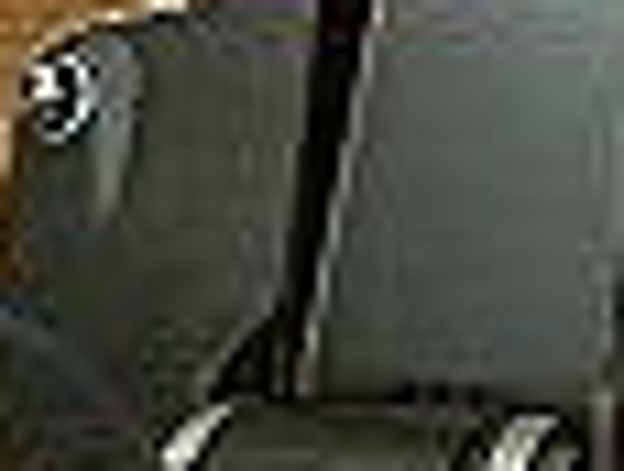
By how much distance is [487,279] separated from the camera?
506mm

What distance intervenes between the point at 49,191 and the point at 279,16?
0.609ft

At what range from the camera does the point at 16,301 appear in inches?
25.75

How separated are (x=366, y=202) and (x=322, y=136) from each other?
44 mm

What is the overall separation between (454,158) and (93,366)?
9.58 inches

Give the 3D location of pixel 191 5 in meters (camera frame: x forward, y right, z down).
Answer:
(0.628, -0.067, -0.136)

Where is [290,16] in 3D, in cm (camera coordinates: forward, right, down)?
(58.4, -0.9, -12.3)

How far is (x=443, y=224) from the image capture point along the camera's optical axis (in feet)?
1.748

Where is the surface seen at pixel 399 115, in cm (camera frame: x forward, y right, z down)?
(57.0, 5.1, -6.8)

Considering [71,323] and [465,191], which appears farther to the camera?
[71,323]

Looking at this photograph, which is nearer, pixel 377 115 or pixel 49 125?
pixel 377 115

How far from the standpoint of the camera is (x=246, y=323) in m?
0.553

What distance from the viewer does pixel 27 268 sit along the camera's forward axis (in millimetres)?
660

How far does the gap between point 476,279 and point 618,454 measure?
0.439 feet

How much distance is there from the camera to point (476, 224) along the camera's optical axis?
0.521m

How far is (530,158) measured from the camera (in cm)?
51.4

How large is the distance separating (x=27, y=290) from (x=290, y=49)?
8.81 inches

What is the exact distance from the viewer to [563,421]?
1.230ft

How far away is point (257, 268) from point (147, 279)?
0.078m

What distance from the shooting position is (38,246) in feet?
2.160

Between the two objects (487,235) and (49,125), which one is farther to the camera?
(49,125)
